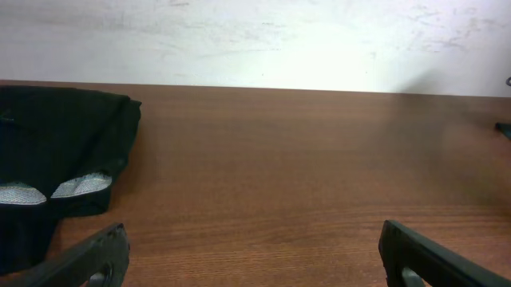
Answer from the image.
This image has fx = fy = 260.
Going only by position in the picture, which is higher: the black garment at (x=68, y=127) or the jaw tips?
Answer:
the black garment at (x=68, y=127)
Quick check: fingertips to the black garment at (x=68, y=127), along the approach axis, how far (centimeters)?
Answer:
roughly 22.2 cm
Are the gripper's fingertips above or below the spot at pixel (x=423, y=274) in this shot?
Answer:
above
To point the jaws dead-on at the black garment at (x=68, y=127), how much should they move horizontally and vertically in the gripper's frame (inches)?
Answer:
left 9.1 in / down 1.9 in
